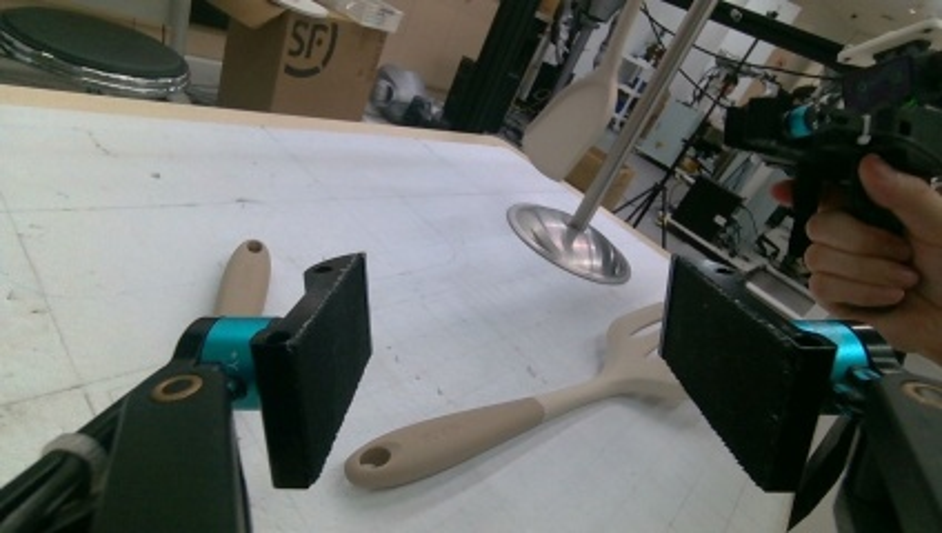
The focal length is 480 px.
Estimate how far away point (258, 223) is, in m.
0.324
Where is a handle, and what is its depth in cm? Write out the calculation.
Pixel: (434, 445)
Endpoints: (437, 419), (452, 465)
Size in the image = sqrt((452 - 437)^2 + (465 - 419)^2) = 48 px
True size ≈ 2.1 cm
Distance from the camera = focal length * true size / size in the image = 480 * 2.1 / 48 = 21.0 cm
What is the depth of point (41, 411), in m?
0.173
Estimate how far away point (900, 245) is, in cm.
26.8
